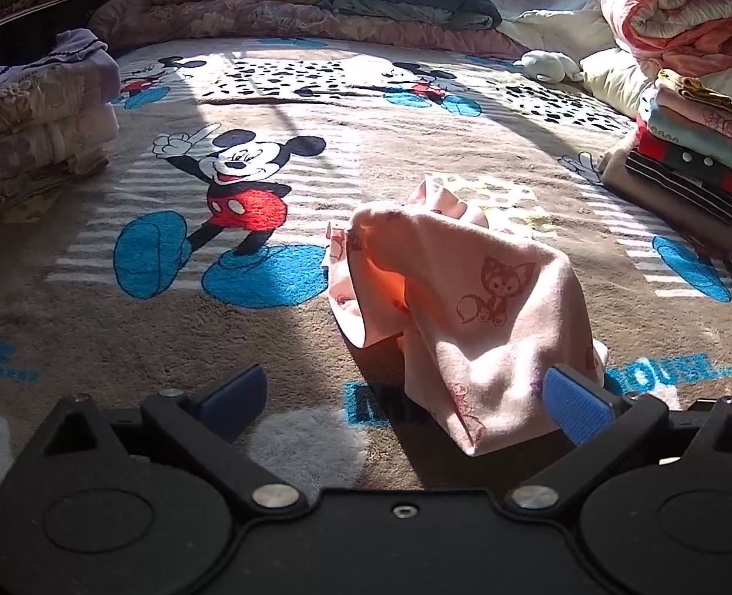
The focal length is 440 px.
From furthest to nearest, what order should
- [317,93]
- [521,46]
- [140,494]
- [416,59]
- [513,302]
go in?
[521,46] > [416,59] > [317,93] > [513,302] > [140,494]

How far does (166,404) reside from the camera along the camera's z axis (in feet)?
0.291

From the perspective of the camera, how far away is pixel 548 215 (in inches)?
18.47

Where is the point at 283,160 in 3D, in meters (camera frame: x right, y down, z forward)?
(-0.101, -0.162, 0.502)

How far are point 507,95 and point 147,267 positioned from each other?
796mm

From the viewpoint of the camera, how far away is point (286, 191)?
1.487ft

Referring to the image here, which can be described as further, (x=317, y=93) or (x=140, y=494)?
(x=317, y=93)

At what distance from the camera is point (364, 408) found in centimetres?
27.4

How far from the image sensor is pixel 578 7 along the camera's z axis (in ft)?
3.602

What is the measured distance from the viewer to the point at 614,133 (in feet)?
2.435

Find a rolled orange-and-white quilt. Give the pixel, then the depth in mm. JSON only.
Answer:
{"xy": [704, 14], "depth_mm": 613}

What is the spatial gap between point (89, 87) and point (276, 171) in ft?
0.853

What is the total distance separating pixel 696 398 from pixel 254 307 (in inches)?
14.67

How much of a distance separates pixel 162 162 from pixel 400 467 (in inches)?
17.95

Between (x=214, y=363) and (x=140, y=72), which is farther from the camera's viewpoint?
(x=140, y=72)

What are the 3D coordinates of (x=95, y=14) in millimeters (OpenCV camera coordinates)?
(-988, -952, 1076)

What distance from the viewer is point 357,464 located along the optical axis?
0.813 feet

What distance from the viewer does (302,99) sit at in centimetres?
67.0
